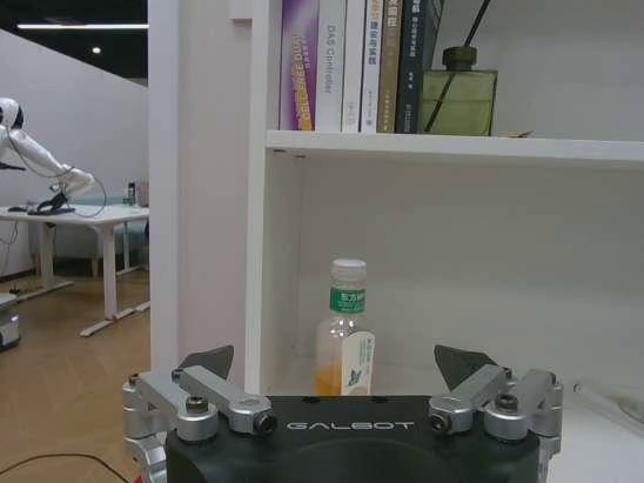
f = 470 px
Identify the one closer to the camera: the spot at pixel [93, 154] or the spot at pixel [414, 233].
spot at pixel [414, 233]
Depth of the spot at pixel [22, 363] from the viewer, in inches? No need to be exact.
95
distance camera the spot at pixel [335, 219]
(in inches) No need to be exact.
29
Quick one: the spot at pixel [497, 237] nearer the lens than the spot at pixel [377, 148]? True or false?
false
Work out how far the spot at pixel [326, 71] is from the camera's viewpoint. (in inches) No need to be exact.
21
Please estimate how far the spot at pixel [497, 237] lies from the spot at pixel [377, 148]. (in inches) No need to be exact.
13
